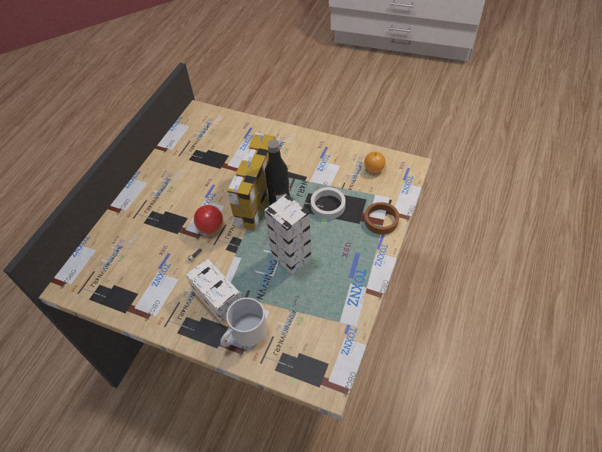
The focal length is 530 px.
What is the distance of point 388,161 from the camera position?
1.558 metres

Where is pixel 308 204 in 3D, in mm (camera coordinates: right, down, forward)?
(22, -60, 1473)

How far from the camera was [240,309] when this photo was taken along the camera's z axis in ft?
4.087

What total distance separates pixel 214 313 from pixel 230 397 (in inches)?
25.62

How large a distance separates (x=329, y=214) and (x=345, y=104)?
1.380m

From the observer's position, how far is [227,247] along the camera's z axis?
1.398 metres

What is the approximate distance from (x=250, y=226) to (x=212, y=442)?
776 millimetres

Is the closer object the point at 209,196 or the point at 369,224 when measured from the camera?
the point at 369,224

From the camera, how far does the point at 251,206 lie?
135.4cm

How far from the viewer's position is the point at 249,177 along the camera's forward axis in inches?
52.77

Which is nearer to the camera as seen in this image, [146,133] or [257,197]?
[257,197]

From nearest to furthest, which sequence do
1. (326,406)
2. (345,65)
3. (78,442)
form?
(326,406), (78,442), (345,65)

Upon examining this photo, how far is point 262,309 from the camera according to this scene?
1202mm

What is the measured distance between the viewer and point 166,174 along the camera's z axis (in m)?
1.565

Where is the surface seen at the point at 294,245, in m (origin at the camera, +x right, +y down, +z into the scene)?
(-0.015, 0.046, 1.251)

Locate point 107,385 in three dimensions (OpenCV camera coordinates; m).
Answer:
(-0.675, 0.557, 1.837)

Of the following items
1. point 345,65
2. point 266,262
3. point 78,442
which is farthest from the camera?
point 345,65

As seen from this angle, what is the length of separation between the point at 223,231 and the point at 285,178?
8.97 inches

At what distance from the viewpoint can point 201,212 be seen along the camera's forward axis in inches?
54.39

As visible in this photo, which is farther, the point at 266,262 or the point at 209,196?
the point at 209,196

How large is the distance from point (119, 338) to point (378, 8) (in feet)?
6.315

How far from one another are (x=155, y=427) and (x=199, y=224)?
2.611ft

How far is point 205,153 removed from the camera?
1611 mm
